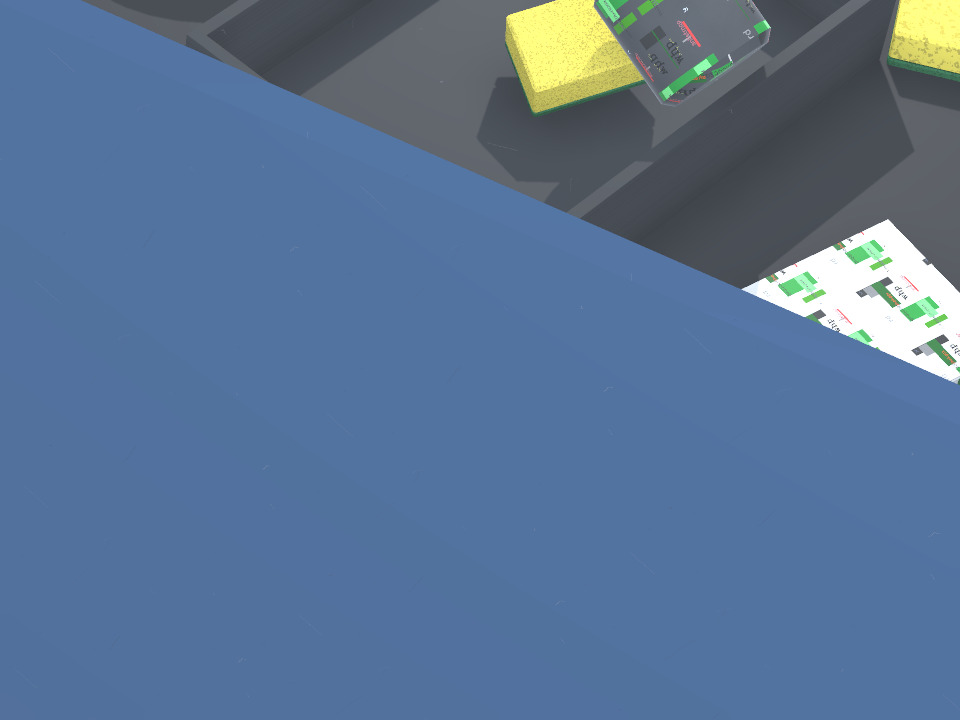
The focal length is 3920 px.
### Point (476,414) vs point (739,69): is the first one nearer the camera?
Yep

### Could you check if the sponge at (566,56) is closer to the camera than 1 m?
Nope

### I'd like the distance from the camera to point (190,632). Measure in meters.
1.92 m

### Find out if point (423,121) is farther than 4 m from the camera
Nope

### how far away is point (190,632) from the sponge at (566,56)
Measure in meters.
0.64 m

